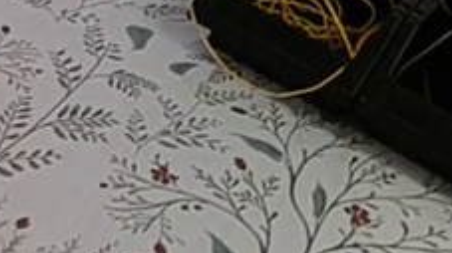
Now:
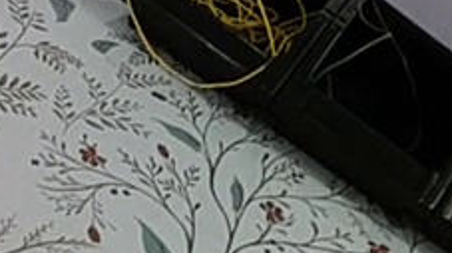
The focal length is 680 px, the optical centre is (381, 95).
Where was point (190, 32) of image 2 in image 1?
[265, 44]
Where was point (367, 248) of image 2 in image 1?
out of view
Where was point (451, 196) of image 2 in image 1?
out of view
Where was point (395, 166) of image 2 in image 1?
out of view
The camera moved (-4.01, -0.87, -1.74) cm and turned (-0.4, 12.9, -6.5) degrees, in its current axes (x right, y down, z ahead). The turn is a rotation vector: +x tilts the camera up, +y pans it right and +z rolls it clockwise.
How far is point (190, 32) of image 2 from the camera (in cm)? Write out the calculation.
Match in image 1: (265, 44)
Lens distortion: too large to triangulate
Depth ≈ 40.4 cm
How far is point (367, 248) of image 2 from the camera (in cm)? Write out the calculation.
Match in image 1: out of view, so can't triangulate
Depth ≈ 40.0 cm
